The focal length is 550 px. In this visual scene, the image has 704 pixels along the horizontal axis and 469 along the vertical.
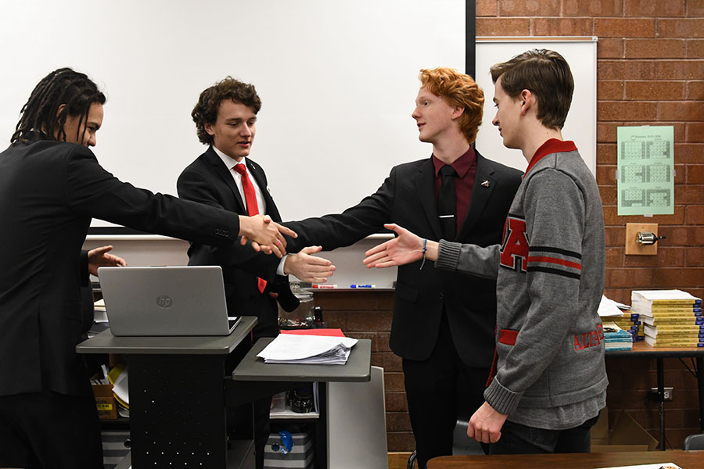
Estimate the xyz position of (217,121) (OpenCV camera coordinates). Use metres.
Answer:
(-0.52, -0.44, 2.12)

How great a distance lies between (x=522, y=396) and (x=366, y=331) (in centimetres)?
172

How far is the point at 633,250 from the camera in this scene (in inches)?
114

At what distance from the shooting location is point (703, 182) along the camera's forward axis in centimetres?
290

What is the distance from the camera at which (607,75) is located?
113 inches

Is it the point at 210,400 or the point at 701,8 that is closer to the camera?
the point at 210,400

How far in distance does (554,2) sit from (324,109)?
1.31 metres

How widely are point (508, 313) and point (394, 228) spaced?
0.54 metres

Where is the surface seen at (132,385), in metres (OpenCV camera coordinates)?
(-0.57, 0.39, 1.43)

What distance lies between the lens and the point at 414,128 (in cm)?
286

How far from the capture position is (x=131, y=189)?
1.64 m

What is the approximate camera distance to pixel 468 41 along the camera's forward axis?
2.80 m

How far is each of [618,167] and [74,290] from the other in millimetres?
2614

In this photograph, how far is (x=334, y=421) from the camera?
2.59m

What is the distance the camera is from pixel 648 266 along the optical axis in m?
2.92

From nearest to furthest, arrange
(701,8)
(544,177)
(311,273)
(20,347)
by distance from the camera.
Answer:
(544,177) < (20,347) < (311,273) < (701,8)

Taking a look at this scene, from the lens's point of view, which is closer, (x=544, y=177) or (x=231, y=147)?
(x=544, y=177)

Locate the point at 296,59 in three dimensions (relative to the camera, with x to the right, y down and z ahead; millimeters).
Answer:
(-291, -909, 2852)

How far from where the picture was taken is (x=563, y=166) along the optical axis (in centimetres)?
125

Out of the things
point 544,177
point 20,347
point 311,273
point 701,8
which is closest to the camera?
point 544,177

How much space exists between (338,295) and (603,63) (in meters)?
1.85

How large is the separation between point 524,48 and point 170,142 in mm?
1917

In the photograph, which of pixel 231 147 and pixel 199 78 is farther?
pixel 199 78
